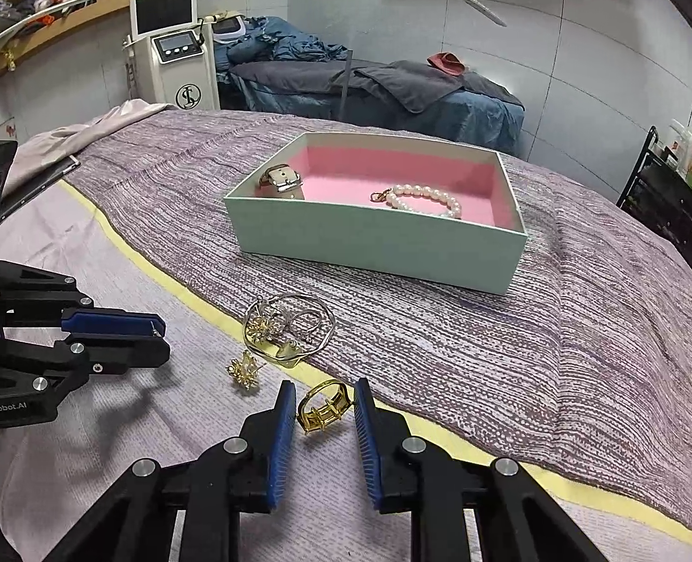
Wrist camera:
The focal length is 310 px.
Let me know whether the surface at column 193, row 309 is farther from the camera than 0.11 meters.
yes
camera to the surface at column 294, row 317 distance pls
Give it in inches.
7.0 inches
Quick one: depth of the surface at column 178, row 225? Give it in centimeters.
26.5 centimeters
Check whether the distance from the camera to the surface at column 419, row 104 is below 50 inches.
yes
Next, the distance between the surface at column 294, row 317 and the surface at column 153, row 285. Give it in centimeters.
12.1 centimeters
